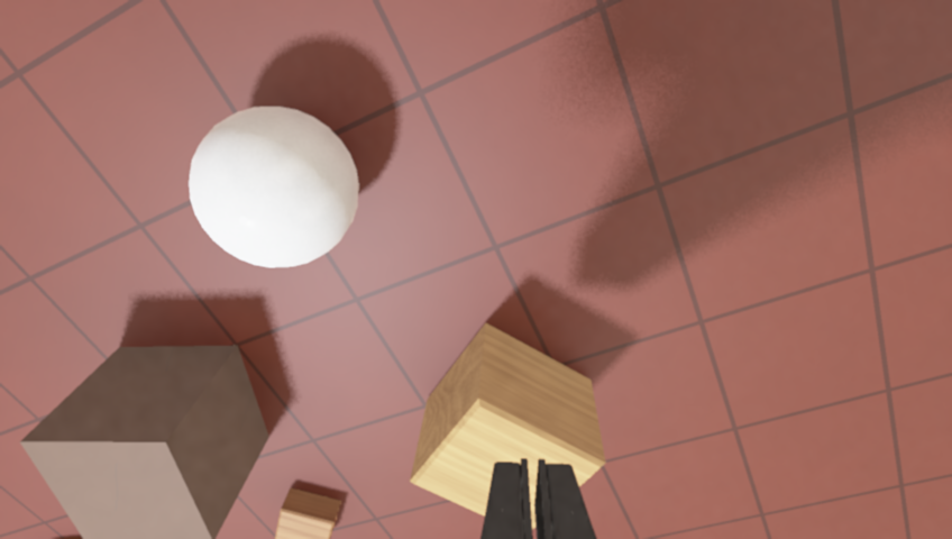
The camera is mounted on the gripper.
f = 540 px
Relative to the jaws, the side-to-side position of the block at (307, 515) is eight centimetres left.
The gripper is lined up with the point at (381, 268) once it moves four centimetres left and three centimetres up.
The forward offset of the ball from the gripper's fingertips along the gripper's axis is two centimetres.
